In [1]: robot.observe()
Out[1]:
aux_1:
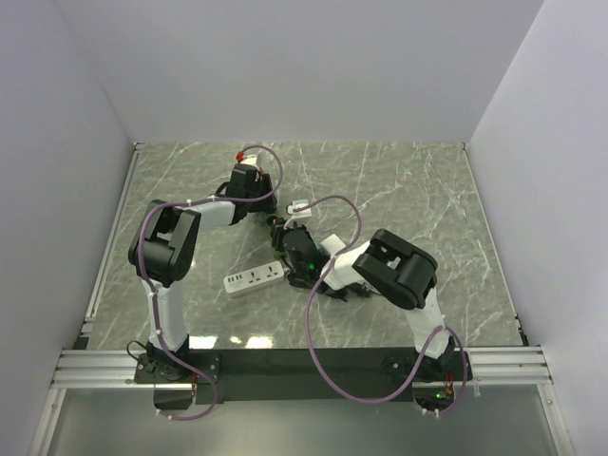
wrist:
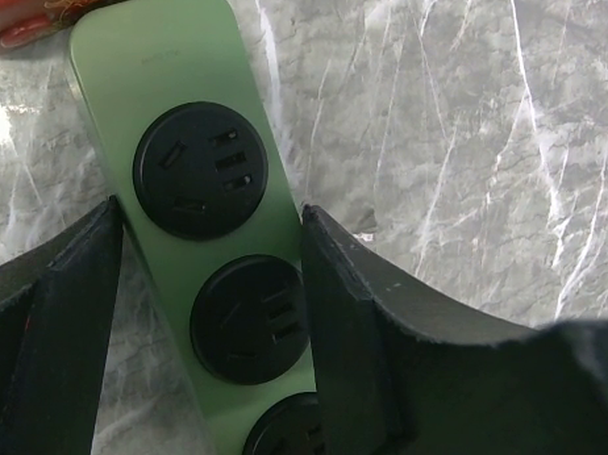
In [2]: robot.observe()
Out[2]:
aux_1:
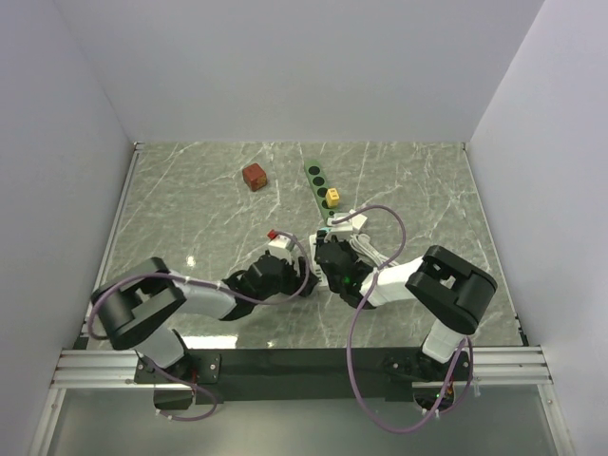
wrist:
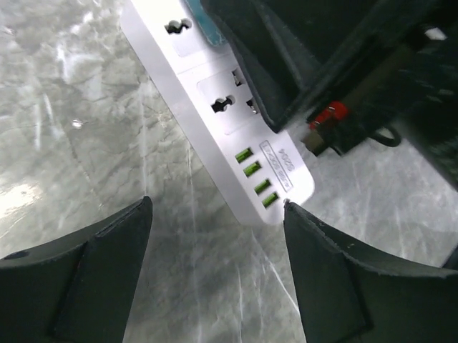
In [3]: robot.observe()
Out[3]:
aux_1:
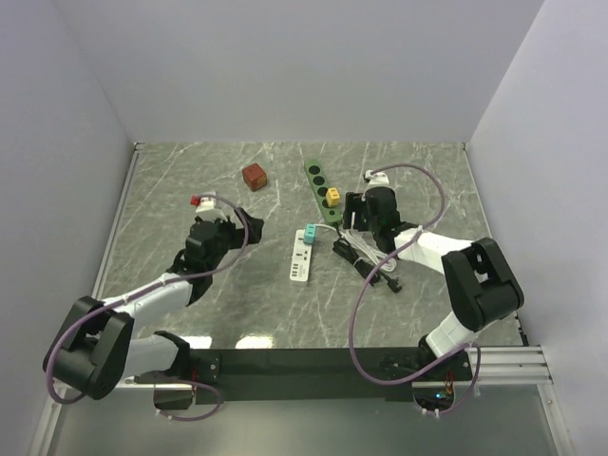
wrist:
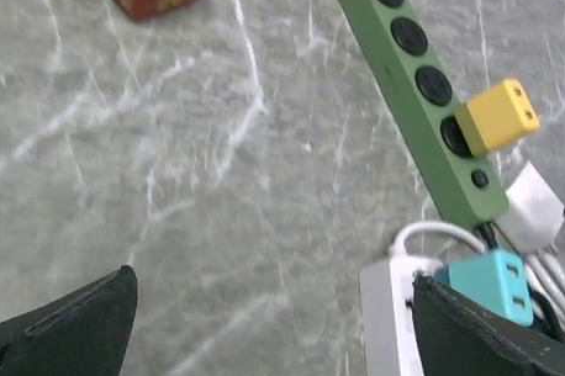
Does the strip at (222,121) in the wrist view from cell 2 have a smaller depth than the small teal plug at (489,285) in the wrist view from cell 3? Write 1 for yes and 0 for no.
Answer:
1
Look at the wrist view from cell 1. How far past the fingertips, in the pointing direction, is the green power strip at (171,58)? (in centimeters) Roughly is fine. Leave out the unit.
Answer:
2
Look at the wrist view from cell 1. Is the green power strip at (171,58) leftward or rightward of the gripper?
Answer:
left
